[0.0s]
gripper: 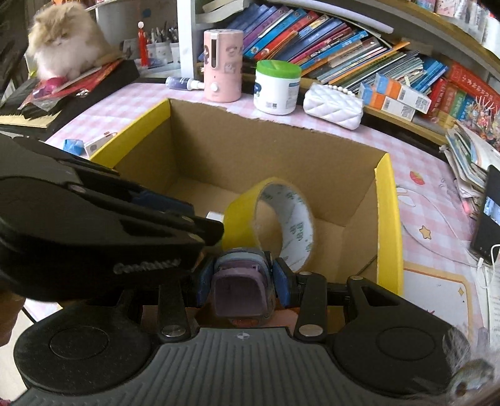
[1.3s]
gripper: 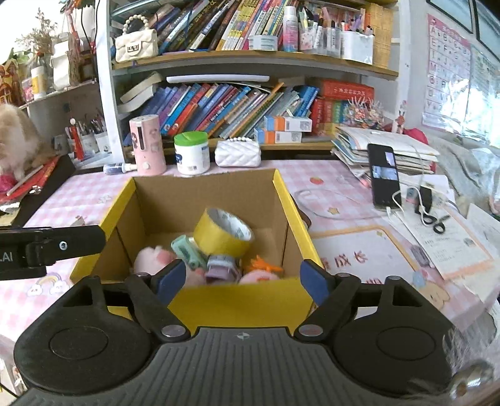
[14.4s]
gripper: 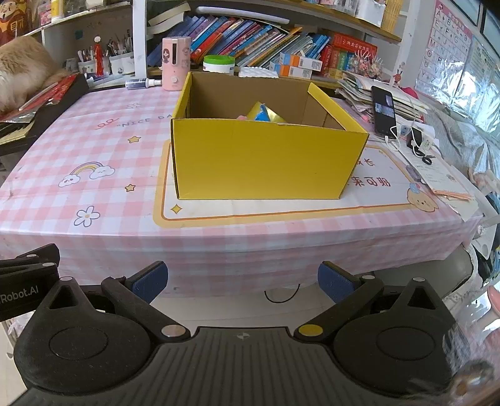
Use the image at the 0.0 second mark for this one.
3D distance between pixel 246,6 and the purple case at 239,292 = 24.2 inches
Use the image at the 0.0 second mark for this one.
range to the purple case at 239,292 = 4.6 inches
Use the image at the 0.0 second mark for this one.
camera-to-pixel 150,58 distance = 26.2 inches
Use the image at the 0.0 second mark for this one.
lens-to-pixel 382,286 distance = 4.7 inches
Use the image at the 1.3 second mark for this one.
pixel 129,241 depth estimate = 13.0 inches
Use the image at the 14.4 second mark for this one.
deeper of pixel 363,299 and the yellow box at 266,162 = the yellow box at 266,162
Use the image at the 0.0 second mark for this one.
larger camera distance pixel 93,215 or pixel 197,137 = pixel 197,137
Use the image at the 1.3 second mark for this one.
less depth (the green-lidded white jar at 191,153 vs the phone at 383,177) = the phone
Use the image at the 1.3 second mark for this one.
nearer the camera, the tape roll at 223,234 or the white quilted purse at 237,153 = the tape roll
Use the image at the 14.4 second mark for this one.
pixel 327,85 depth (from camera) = 29.3 inches
